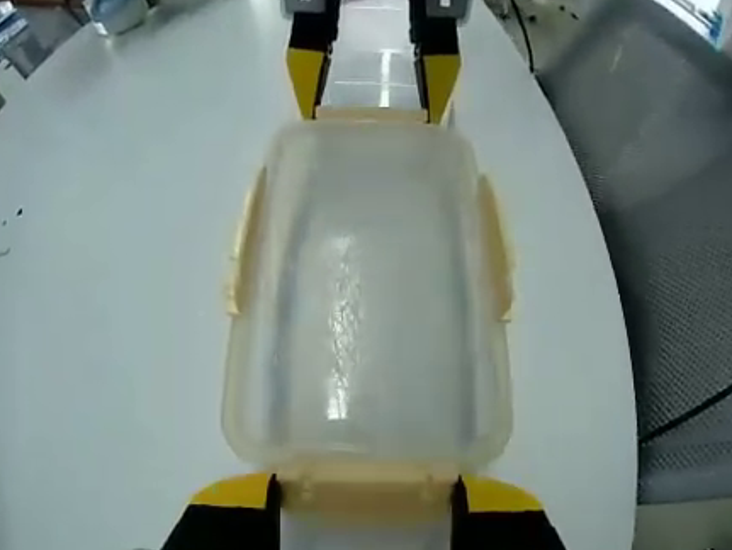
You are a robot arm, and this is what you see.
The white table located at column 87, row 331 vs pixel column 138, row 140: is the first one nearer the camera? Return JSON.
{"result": true}
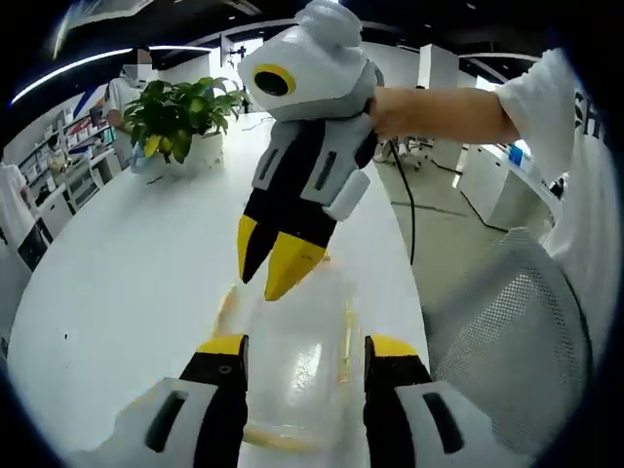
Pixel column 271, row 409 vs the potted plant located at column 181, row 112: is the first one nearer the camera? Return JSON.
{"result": true}
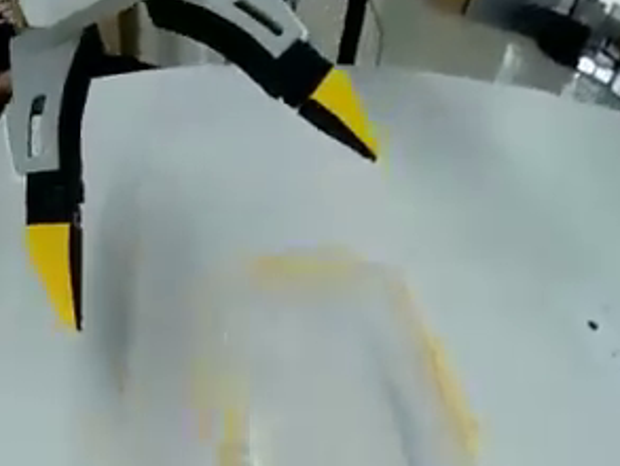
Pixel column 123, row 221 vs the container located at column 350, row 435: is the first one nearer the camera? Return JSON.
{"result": false}
